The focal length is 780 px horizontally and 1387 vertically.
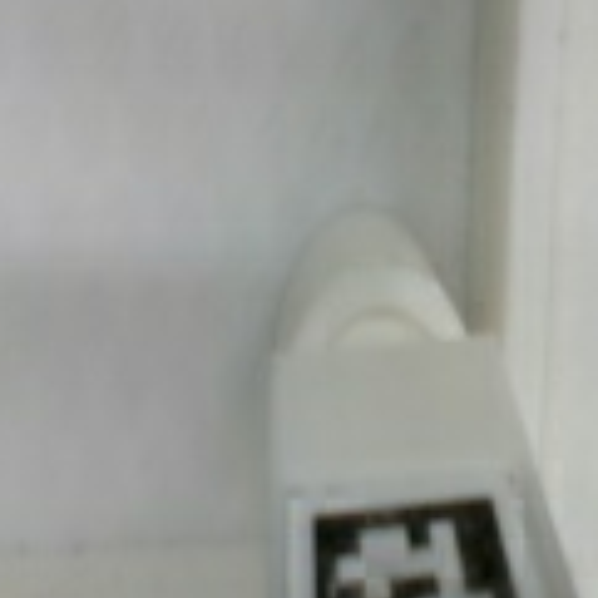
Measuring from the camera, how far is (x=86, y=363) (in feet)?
0.48

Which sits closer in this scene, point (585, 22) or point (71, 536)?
point (585, 22)

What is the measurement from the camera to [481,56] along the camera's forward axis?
135 millimetres

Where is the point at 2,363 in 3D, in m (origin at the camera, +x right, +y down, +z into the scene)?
(-0.052, 0.007, 0.145)

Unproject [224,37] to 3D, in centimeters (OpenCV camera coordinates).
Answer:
(-1.3, -2.6, 13.9)

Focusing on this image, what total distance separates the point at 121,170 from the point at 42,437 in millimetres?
31

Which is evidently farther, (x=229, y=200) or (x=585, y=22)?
(x=229, y=200)

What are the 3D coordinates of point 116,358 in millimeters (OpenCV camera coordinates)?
(-33, 6, 145)

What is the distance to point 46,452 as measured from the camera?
0.482ft

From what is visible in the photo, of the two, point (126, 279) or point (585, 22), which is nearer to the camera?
point (585, 22)

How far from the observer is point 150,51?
0.14 meters

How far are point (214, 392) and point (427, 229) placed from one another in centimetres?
4.3

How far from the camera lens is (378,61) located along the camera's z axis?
0.457 ft

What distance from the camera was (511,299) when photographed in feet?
0.39

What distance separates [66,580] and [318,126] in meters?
0.06

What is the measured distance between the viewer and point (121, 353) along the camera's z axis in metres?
0.14

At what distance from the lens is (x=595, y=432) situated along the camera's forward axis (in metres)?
0.12

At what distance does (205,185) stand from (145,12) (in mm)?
19

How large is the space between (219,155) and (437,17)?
4.1 cm

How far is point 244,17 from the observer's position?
0.453 ft
